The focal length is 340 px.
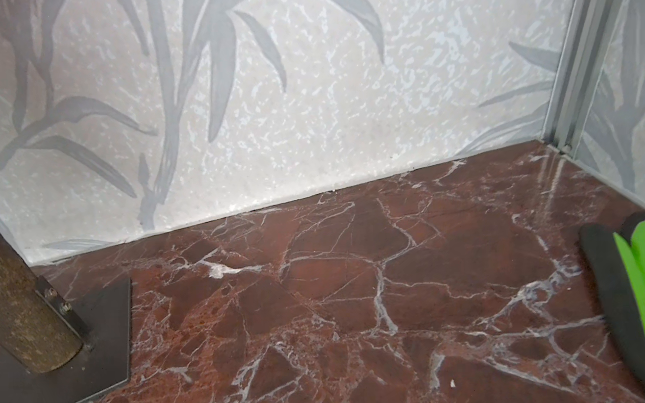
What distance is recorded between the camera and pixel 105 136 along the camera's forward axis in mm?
425

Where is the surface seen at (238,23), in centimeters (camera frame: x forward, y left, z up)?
(40.2, 9.7, 18.4)

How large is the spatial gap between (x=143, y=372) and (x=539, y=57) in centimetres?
57.5

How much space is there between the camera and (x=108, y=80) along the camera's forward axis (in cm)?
39.9

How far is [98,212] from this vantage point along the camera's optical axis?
0.466 meters

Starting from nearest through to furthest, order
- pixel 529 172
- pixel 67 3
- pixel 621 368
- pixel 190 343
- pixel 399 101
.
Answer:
pixel 621 368 → pixel 190 343 → pixel 67 3 → pixel 529 172 → pixel 399 101

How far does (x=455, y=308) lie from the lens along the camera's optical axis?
11.89 inches

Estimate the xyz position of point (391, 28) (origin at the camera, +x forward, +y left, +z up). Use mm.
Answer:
(438, -78, 187)

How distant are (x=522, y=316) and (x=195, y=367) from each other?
280 mm

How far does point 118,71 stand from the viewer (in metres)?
0.397

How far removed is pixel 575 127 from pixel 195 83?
499mm

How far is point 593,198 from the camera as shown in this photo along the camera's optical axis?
38.8 centimetres

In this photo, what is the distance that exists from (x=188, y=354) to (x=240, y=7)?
0.346 metres

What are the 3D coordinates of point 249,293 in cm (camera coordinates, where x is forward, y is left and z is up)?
(34.9, 7.8, -9.1)

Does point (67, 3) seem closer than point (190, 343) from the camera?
No

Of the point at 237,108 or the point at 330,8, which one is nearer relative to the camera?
the point at 330,8

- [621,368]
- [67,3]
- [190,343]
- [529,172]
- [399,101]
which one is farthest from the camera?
[399,101]

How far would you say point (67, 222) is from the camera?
464mm

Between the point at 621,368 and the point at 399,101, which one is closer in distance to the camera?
the point at 621,368

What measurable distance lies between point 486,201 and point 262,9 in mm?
322

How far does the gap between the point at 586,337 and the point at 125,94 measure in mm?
505

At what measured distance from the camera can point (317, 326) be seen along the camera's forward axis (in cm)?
30.4

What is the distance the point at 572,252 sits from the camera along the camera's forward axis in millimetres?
334
